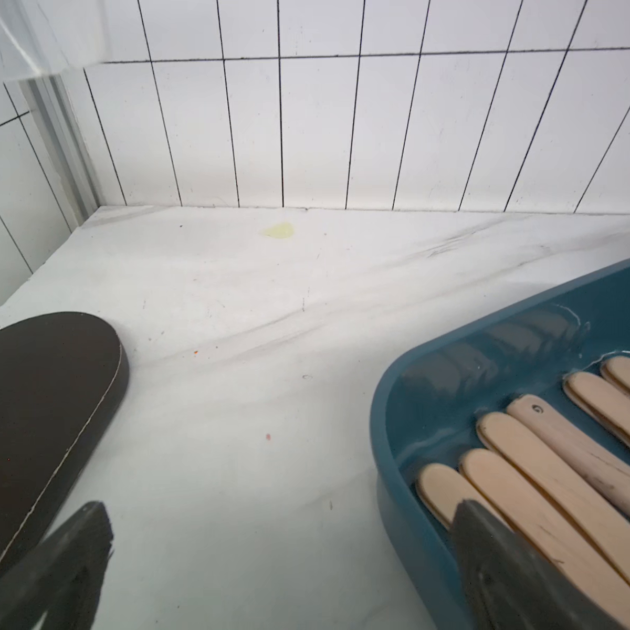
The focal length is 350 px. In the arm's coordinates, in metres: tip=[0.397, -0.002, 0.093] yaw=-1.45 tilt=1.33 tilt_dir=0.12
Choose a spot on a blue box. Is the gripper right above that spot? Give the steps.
Blue box: pixel (437, 376)
Where the gripper would land: (278, 602)
Error right in the image ~ 0.075 m
Error up in the image ~ 0.068 m
Image right, in the arm's axes = (cos(yaw), sin(yaw)) = (cos(-1.45), sin(-1.45)) = (0.121, -0.993)
Image up, in the arm's axes = (-sin(yaw), cos(yaw)) = (0.993, 0.121)
Move = error right * image right + error up * image up = 0.075 * (0.121, -0.993) + 0.068 * (0.993, 0.121) = (0.077, -0.066) m
New position = tip + move = (0.397, -0.002) + (0.077, -0.066) = (0.474, -0.068) m
Length of the move = sqrt(0.077**2 + (-0.066)**2) = 0.101 m
Lined up (within 0.02 m)? 0.101 >= 0.02, so no
